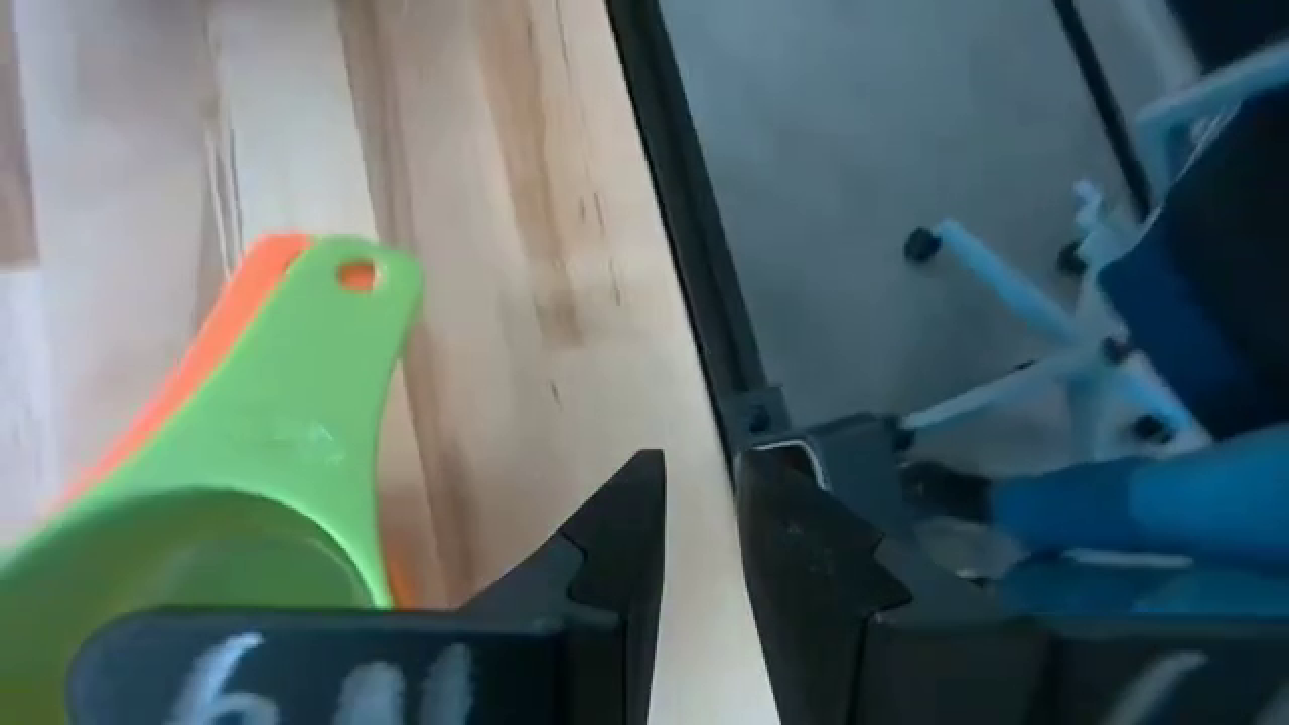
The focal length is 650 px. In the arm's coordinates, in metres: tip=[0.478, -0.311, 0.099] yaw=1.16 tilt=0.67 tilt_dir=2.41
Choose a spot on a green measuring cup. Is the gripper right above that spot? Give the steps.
Green measuring cup: at (226, 522)
Spot straight below the gripper: (604, 518)
Offset right in the image ≈ -0.091 m
Offset up in the image ≈ -0.005 m
Image right, in the arm's axes = (cos(yaw), sin(yaw)) = (cos(1.16), sin(1.16)) = (0.399, 0.917)
Image up, in the arm's axes = (-sin(yaw), cos(yaw)) = (-0.917, 0.399)
Move = offset right × image right + offset up × image up = -0.091 × (0.399, 0.917) + (-0.005) × (-0.917, 0.399) = (-0.032, -0.085) m
Target = tip + move = (0.478, -0.311) + (-0.032, -0.085) = (0.446, -0.396) m
Distance to move = √((-0.032)² + (-0.085)²) = 0.091 m
Lined up (within 0.02 m)? 0.091 ≥ 0.02, so no
